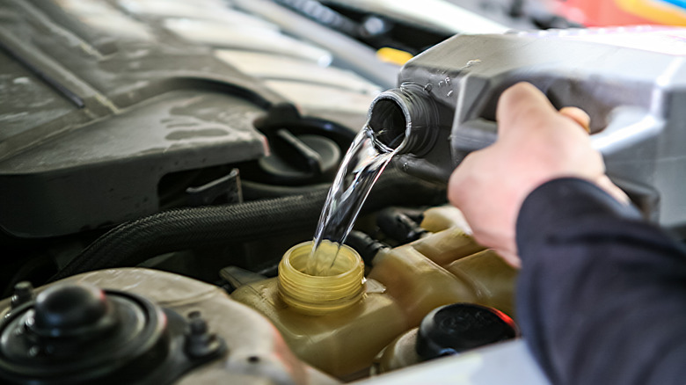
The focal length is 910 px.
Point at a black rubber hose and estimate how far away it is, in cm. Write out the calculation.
Position in the image: (235, 222)
Endpoints: (53, 278), (443, 188)
Size in pixels = √((443 - 53)² + (278 - 188)²) = 400 px
Physical size ≈ 32.0 cm
Distance = focal length · physical size / size in pixels = 910 · 32.0 / 400 = 72.8 cm
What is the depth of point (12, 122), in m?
0.764
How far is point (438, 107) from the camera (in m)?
0.671
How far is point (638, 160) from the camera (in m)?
0.596
